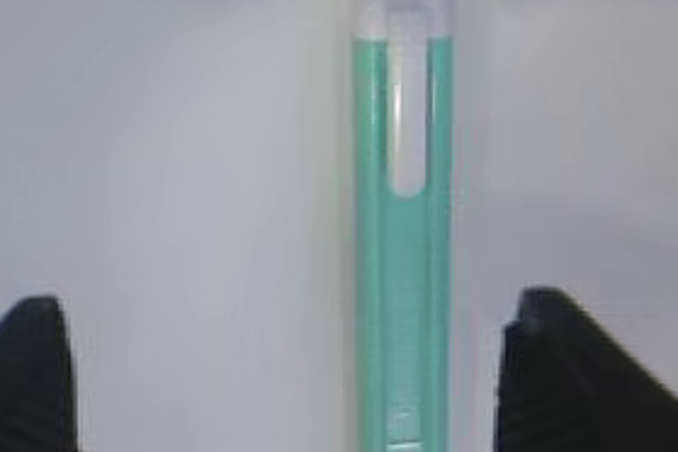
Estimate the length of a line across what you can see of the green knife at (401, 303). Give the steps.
True span ≈ 1.5 cm
Edge pixels: (356, 303), (448, 303)
Span in the image = 448 − 356 = 92 px
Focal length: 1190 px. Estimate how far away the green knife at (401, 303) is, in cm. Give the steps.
Distance from the camera = focal length × true span / span in the image = 1190 × 1.5 / 92 = 19.4 cm
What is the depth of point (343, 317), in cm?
20.6
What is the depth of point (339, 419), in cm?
21.1
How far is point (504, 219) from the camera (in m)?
0.202
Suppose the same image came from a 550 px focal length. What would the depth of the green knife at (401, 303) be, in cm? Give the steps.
Distance from the camera = focal length × true span / span in the image = 550 × 1.5 / 92 = 9.0 cm
